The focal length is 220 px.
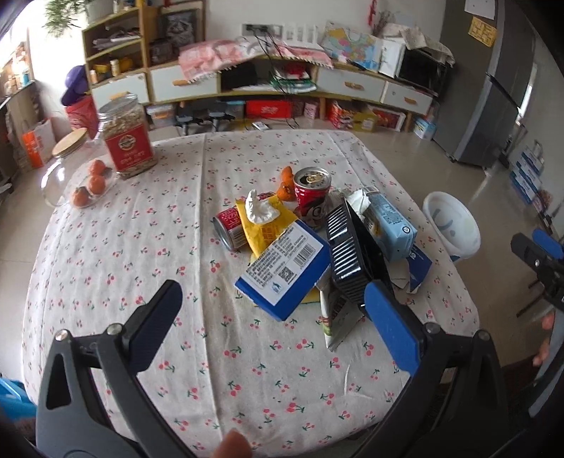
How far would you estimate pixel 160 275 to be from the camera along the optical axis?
241 millimetres

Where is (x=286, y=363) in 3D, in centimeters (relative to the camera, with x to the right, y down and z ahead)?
(0.7, 14.4, 20.1)

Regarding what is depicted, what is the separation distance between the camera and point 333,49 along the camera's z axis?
3.302 feet

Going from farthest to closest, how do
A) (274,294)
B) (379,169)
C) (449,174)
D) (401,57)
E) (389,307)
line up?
(449,174) > (401,57) > (379,169) > (274,294) > (389,307)

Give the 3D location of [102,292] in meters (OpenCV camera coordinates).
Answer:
(-0.237, 0.089, 0.208)

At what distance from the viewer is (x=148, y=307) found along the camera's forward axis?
75mm

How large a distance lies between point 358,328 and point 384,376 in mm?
74

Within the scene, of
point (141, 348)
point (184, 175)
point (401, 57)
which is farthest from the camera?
point (401, 57)

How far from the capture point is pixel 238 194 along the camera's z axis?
34.6 cm

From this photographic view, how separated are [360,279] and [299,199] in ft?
0.43

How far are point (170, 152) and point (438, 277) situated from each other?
554 mm

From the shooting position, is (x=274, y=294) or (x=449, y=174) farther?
(x=449, y=174)

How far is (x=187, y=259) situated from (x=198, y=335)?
3.97 inches

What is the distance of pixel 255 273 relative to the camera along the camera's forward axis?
18.8 cm

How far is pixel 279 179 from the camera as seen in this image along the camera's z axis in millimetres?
376

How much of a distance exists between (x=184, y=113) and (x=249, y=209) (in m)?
1.07

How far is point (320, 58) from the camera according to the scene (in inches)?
35.73

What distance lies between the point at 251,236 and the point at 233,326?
0.340 feet

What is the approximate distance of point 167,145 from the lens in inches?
16.12

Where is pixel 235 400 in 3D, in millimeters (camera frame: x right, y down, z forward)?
(-45, 175, 167)

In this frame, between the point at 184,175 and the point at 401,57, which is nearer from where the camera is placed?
the point at 184,175

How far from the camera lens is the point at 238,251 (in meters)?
0.28
